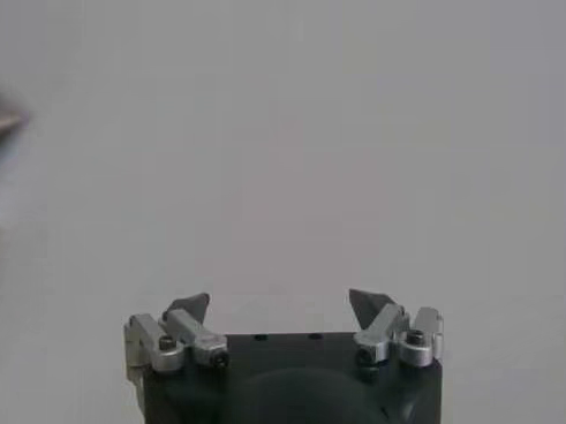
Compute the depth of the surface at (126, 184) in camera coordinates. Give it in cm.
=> 60.9
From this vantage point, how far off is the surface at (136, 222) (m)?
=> 0.587
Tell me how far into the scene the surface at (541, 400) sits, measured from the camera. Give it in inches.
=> 13.7
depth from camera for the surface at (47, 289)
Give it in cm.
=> 60.1
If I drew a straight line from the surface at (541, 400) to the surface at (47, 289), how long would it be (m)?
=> 0.671
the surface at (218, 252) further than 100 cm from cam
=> no
